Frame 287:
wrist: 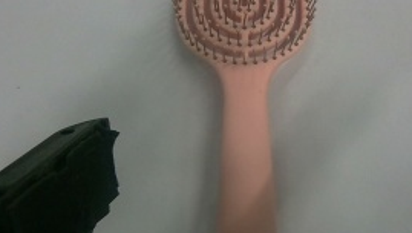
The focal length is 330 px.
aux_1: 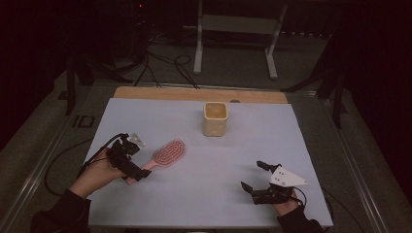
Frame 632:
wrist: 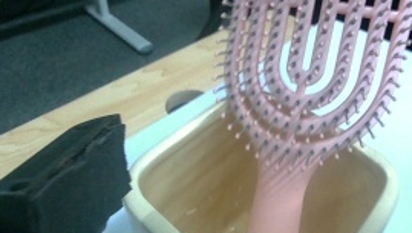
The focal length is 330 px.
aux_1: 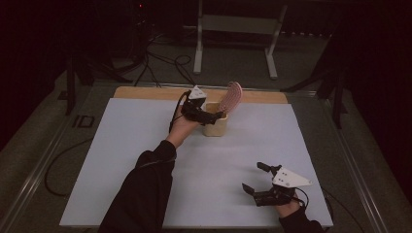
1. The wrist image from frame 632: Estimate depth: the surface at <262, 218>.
about 5.3 in
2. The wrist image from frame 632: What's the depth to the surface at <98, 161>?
about 3.0 in
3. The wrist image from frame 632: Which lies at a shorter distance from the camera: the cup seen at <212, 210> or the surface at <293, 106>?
the surface at <293, 106>
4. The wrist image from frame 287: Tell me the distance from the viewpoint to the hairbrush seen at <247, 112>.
about 6.0 in
